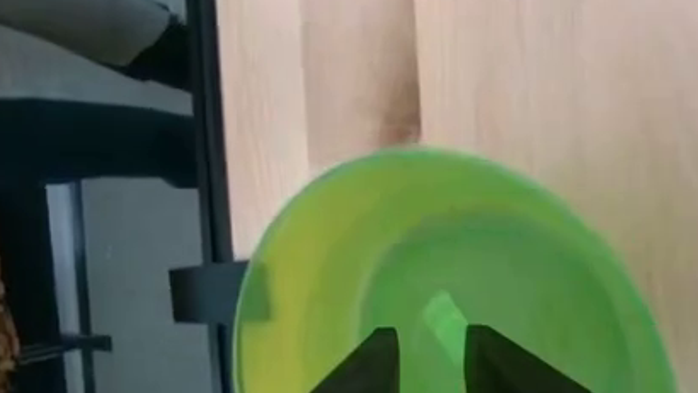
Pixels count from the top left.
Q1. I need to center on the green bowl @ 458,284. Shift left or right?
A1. right

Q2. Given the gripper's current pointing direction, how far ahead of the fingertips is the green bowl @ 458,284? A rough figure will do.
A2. about 0.05 m

